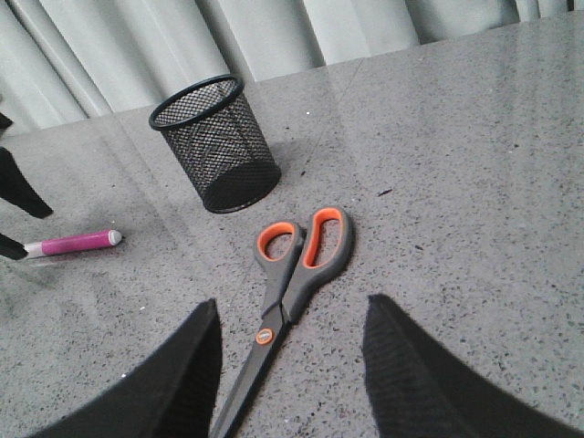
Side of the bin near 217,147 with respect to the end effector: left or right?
left
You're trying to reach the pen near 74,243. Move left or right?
left
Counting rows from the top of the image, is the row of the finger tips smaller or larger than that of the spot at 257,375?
smaller
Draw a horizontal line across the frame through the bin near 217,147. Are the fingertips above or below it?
below
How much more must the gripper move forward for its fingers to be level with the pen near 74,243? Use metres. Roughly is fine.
0.31 m
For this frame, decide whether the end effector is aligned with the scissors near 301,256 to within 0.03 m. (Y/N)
N
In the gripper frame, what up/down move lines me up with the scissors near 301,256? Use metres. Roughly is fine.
0.07 m down
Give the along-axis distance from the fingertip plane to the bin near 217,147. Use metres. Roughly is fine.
0.28 m
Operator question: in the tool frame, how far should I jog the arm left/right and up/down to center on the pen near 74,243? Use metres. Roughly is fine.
0.21 m left; 0.12 m down
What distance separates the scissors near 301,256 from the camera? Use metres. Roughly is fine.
0.31 m
